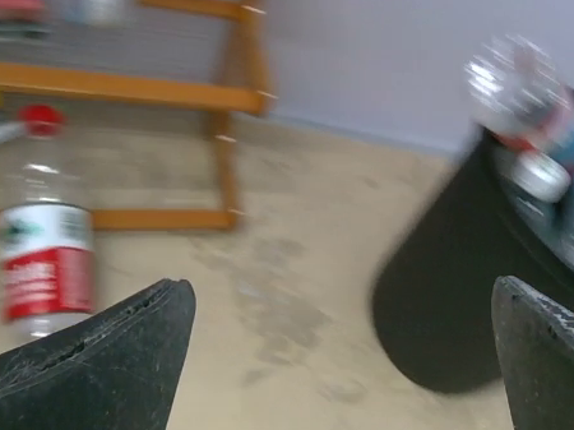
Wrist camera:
Question: Tell me the sideways offset of the red-labelled bottle @ (x=44, y=221) relative to the end effector. Measure in centimeters.
Answer: left 24.9cm

Question: find the forward offset of the red-labelled bottle @ (x=44, y=221) from the fingertips along the gripper's axis
Measure in centimeters.
Answer: 19.3cm

